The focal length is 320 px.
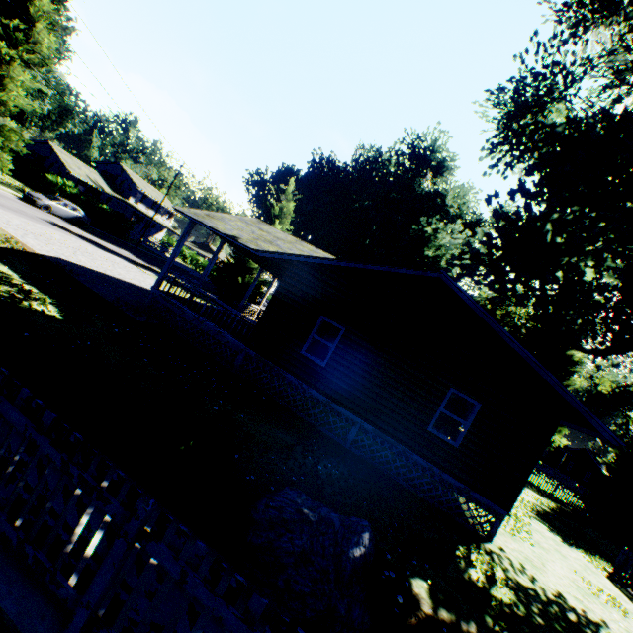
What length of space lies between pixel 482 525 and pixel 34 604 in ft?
36.2

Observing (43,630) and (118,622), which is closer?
(43,630)

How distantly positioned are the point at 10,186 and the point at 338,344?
126 ft

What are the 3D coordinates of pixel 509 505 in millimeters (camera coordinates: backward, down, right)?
(-9562, 5723, 5842)

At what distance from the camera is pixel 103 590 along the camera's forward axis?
2570mm

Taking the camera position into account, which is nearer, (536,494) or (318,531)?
(318,531)

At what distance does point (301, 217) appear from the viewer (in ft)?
178

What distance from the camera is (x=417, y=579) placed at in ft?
19.6

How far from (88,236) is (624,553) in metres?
38.2

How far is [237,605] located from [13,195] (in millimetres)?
33542

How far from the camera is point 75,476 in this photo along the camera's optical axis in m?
2.81

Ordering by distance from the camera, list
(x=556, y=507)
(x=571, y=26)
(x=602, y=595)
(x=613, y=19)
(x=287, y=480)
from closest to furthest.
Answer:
1. (x=287, y=480)
2. (x=602, y=595)
3. (x=613, y=19)
4. (x=571, y=26)
5. (x=556, y=507)

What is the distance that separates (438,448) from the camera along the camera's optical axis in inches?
402

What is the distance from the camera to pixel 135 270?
22.9 m

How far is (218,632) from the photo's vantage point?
7.86ft

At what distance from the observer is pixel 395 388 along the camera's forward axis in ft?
35.3

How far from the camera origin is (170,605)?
2504mm

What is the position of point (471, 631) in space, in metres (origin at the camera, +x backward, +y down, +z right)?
(-5.40, 5.38, 2.64)

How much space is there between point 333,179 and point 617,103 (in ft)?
120

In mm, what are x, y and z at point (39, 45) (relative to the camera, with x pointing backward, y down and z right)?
(-26016, -22235, -22804)

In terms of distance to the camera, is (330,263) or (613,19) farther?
(613,19)

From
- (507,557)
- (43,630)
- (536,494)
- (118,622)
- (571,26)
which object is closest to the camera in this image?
(43,630)

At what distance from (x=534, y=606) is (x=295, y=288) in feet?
35.6
